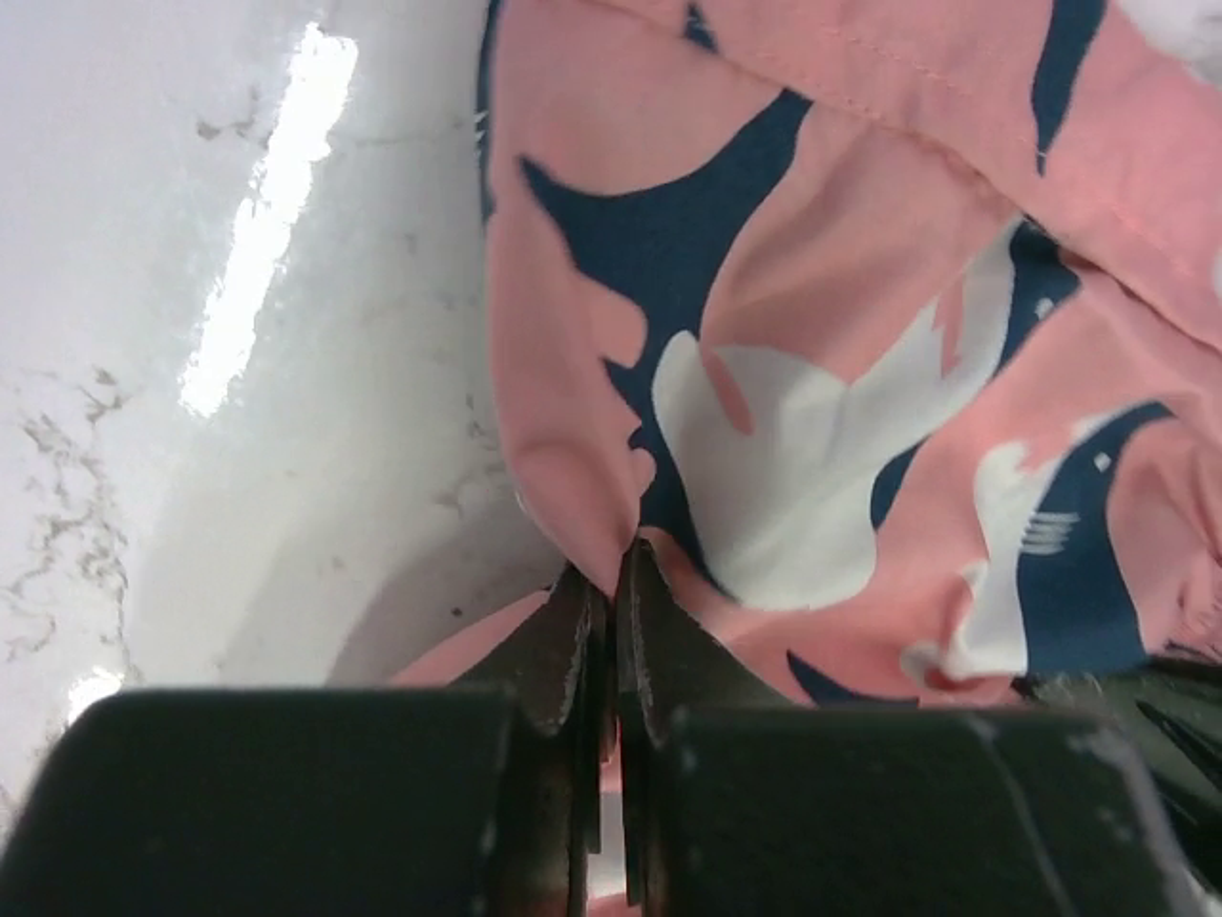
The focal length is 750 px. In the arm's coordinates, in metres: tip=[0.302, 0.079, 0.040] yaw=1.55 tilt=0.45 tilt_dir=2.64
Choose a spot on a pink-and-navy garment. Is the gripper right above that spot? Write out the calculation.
Pink-and-navy garment: at (854, 276)
Spot straight below the gripper: (584, 478)
Offset right in the image ≈ 0.057 m
Offset up in the image ≈ 0.047 m
Image right, in the arm's axes = (cos(yaw), sin(yaw)) = (cos(1.55), sin(1.55)) = (0.021, 1.000)
Image up, in the arm's axes = (-sin(yaw), cos(yaw)) = (-1.000, 0.021)
Move = offset right × image right + offset up × image up = 0.057 × (0.021, 1.000) + 0.047 × (-1.000, 0.021) = (-0.046, 0.058) m
Goal = tip + move = (0.302, 0.079) + (-0.046, 0.058) = (0.256, 0.137) m
Length of the move = √((-0.046)² + 0.058²) = 0.074 m
Lined up (within 0.02 m)? 0.074 ≥ 0.02, so no
